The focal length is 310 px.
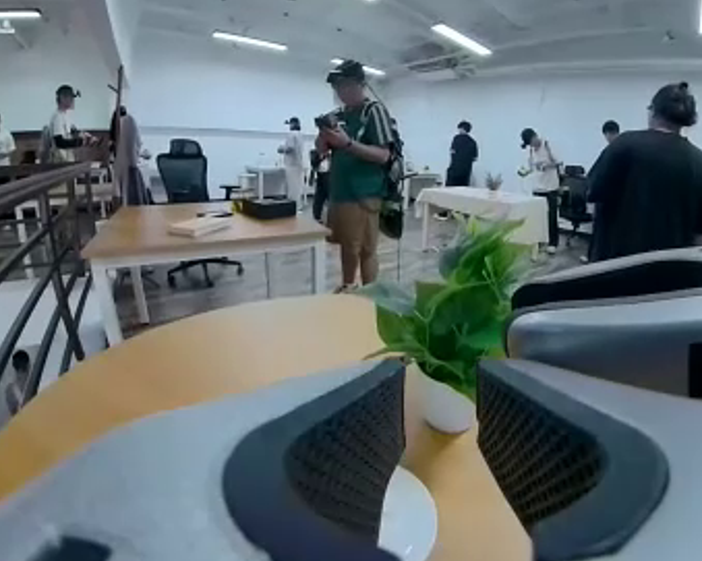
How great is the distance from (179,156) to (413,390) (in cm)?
292.9

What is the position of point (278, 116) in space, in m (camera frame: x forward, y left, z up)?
(5.852, 1.596, 3.178)

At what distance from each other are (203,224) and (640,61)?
211.03 inches

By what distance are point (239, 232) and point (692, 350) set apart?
1.449 m

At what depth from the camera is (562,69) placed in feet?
10.976

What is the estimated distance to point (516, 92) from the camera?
4179mm

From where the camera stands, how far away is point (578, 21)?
279.9 centimetres

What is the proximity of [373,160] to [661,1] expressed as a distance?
4.907 m

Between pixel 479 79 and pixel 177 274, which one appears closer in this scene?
pixel 177 274

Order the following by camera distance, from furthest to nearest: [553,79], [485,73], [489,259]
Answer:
[485,73] > [553,79] > [489,259]

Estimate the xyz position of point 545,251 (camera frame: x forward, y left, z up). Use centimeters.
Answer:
(349.0, -246.3, 29.0)

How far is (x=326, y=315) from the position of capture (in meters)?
0.742

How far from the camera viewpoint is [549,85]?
3.727 metres

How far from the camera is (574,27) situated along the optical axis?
2.881 meters

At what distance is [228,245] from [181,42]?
5.686 m

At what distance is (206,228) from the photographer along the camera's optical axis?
1.344 meters

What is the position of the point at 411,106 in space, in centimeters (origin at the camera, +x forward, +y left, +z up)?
(586.0, -113.8, 366.5)

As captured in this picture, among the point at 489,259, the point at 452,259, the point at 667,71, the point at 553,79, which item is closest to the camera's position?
the point at 489,259

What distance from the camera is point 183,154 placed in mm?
2627

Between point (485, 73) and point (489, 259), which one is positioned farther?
point (485, 73)

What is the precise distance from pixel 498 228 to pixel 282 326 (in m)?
0.495

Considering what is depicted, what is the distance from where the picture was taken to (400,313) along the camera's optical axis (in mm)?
355

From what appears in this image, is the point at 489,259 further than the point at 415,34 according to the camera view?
No
